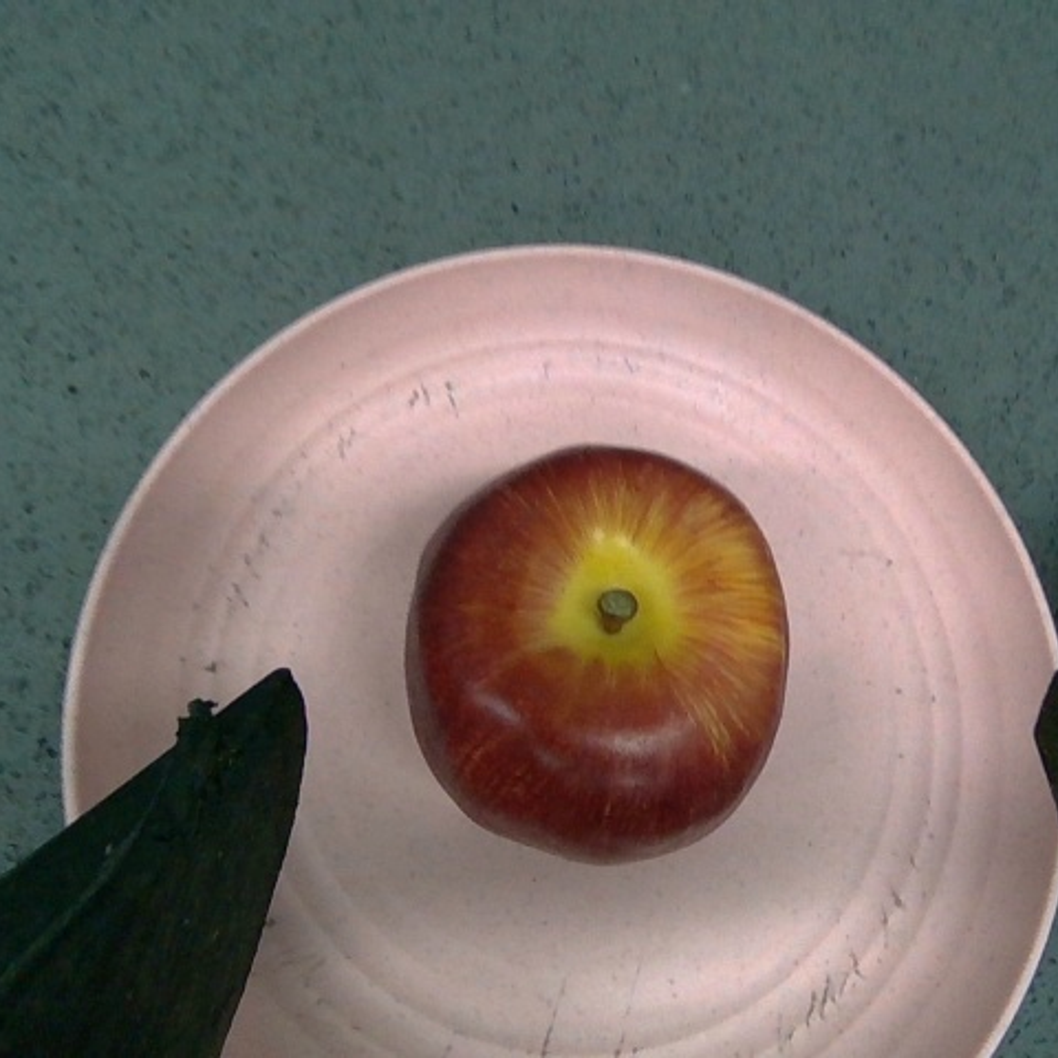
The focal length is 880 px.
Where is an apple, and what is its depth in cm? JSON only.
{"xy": [598, 629], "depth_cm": 15.0}
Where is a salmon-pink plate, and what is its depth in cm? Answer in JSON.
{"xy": [862, 913], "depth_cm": 20.8}
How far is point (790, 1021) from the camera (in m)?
0.198
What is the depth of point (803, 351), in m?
0.237
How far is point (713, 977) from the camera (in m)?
0.200
